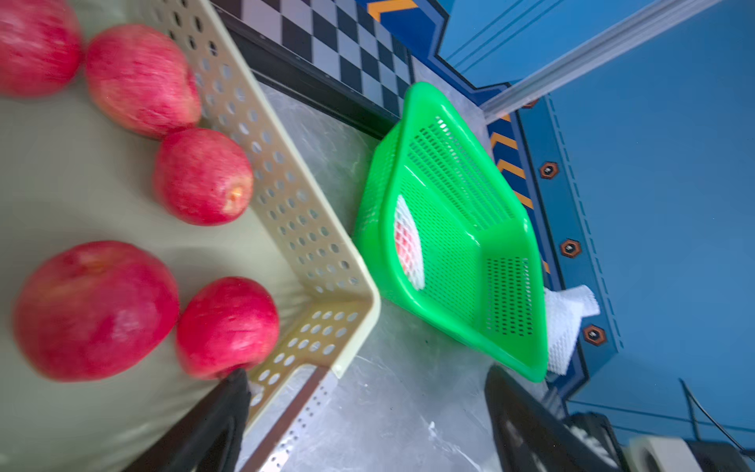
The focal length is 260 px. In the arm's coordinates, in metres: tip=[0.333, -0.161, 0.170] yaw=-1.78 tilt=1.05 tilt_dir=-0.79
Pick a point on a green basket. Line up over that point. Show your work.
Green basket: at (478, 299)
Where the gripper would land: (257, 361)
Offset right in the picture ≈ 0.410 m
Offset up in the picture ≈ 0.069 m
Picture right, in the arm's axes = (cos(yaw), sin(yaw)) = (cos(-1.78), sin(-1.78)) = (-0.208, -0.978)
Picture up, in the arm's axes = (-sin(yaw), cos(yaw)) = (0.978, -0.208)
Move = offset right × picture right + offset up × picture up = 0.410 × (-0.208, -0.978) + 0.069 × (0.978, -0.208) = (-0.018, -0.415) m
Goal = tip + move = (0.333, -0.161) + (-0.018, -0.415) = (0.315, -0.576) m
Length of the move = √((-0.018)² + (-0.415)²) = 0.415 m
Lined up before moving (within 0.02 m)? 0.415 ≥ 0.02, so no
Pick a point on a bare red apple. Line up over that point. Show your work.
Bare red apple: at (140, 76)
Where the gripper would land: (257, 361)
Offset right in the picture ≈ -0.090 m
Offset up in the picture ≈ 0.146 m
Picture right, in the arm's axes = (cos(yaw), sin(yaw)) = (cos(-1.78), sin(-1.78)) = (-0.208, -0.978)
Picture up, in the arm's axes = (-sin(yaw), cos(yaw)) = (0.978, -0.208)
Move = offset right × picture right + offset up × picture up = -0.090 × (-0.208, -0.978) + 0.146 × (0.978, -0.208) = (0.162, 0.058) m
Goal = tip + move = (0.333, -0.161) + (0.162, 0.058) = (0.495, -0.103) m
Length of the move = √(0.162² + 0.058²) = 0.172 m
Lined up before moving (within 0.02 m)? 0.172 ≥ 0.02, so no
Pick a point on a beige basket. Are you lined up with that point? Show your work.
Beige basket: at (323, 290)
Where the gripper would land: (257, 361)
Offset right in the picture ≈ 0.061 m
Offset up in the picture ≈ 0.049 m
Picture right, in the arm's axes = (cos(yaw), sin(yaw)) = (cos(-1.78), sin(-1.78)) = (-0.208, -0.978)
Picture up, in the arm's axes = (-sin(yaw), cos(yaw)) = (0.978, -0.208)
Move = offset right × picture right + offset up × picture up = 0.061 × (-0.208, -0.978) + 0.049 × (0.978, -0.208) = (0.035, -0.070) m
Goal = tip + move = (0.333, -0.161) + (0.035, -0.070) = (0.368, -0.231) m
Length of the move = √(0.035² + (-0.070)²) = 0.078 m
Lined up (within 0.02 m)? 0.078 ≥ 0.02, so no
